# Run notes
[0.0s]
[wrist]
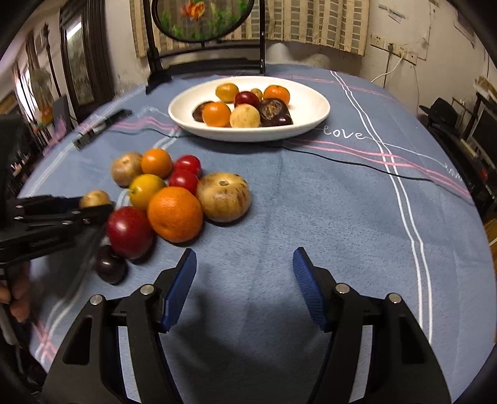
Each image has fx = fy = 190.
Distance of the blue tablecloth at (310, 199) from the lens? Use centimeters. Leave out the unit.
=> 17.1
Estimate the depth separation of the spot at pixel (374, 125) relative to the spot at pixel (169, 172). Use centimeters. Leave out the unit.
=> 5.6
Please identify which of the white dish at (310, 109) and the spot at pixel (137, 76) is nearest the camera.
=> white dish at (310, 109)
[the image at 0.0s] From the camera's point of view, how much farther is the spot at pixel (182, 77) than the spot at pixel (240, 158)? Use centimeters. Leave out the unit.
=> 28.4
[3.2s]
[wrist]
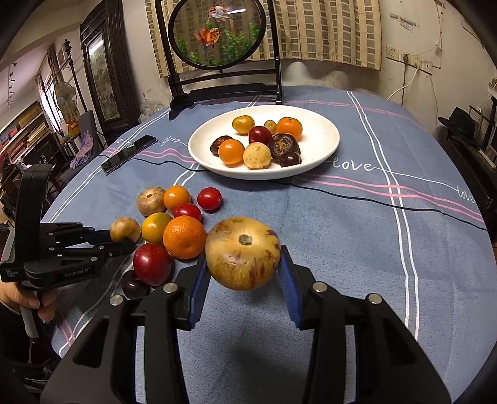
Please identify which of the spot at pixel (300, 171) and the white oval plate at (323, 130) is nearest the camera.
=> spot at pixel (300, 171)
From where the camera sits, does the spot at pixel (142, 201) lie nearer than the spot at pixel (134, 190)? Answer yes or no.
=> Yes
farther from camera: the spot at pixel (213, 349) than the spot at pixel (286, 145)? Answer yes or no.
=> No
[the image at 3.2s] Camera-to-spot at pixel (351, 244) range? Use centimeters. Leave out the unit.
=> 17.0
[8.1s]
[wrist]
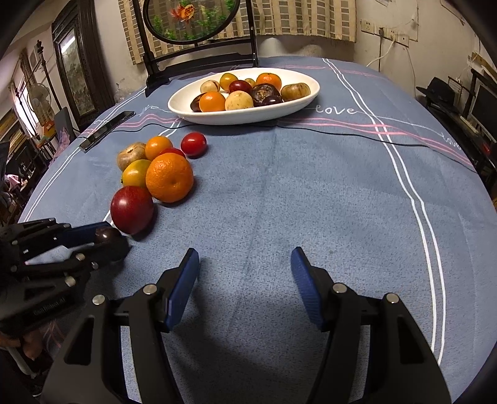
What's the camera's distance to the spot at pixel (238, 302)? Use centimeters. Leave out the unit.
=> 10.9
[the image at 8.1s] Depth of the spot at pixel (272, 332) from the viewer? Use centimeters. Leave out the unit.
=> 9.3
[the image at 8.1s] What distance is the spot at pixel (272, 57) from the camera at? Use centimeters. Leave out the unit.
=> 54.4
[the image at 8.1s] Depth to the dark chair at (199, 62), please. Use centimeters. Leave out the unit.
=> 45.7
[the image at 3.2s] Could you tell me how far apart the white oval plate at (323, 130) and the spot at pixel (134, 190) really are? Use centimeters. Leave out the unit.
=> 35.0
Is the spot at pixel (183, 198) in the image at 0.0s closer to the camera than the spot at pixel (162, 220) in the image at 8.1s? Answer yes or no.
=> Yes
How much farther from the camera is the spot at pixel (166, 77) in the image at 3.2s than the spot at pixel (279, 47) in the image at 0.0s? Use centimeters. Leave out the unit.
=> 35.7
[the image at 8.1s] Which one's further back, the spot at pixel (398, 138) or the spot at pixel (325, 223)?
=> spot at pixel (398, 138)
